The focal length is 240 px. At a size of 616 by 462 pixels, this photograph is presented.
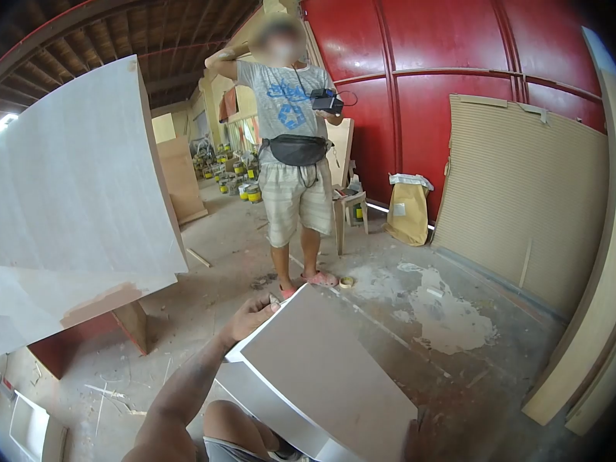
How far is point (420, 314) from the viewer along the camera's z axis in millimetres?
1161

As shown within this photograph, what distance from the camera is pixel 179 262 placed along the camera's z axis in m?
0.849

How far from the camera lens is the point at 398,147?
2046 mm

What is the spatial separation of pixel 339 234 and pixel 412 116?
129.8 centimetres

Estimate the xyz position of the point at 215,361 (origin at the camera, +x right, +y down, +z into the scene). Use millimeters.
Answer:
(-173, 245, 372)

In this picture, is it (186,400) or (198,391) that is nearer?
(186,400)

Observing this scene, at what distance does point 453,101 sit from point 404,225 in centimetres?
112.7

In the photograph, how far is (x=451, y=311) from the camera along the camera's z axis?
113.5 centimetres

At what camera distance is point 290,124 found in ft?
3.146

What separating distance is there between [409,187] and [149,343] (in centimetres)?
220.7

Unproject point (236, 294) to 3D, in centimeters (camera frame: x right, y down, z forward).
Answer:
(-48.0, 42.7, 149.5)

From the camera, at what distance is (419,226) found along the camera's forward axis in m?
1.780

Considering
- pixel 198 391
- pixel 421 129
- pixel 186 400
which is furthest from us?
pixel 421 129

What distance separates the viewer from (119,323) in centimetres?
85.9

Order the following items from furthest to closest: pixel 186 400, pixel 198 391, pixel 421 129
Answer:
pixel 421 129 → pixel 198 391 → pixel 186 400

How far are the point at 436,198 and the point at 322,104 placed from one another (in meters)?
1.525

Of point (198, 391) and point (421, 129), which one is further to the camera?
point (421, 129)

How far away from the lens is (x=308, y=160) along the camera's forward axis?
101.3cm

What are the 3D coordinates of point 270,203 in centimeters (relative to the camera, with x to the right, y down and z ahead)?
(-16.9, -12.9, 107.1)

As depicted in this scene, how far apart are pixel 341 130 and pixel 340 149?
7.45 inches

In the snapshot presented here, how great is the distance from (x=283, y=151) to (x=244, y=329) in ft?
2.492

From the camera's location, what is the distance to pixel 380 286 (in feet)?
4.694
